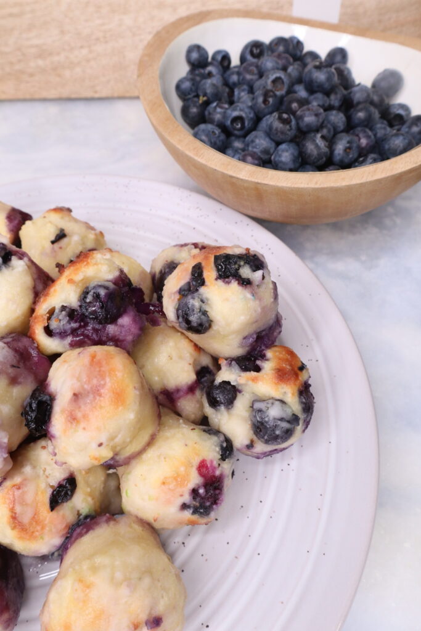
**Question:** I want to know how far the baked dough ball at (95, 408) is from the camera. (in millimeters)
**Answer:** 212 mm or so.

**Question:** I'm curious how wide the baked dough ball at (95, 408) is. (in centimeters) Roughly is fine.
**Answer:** It's about 4 cm across.

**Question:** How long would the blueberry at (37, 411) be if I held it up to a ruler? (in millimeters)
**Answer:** 15 mm.

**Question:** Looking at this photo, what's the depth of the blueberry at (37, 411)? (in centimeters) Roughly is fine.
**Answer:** Somewhere near 22 cm.

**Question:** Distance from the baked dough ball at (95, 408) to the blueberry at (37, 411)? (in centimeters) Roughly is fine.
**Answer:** Around 2 cm.

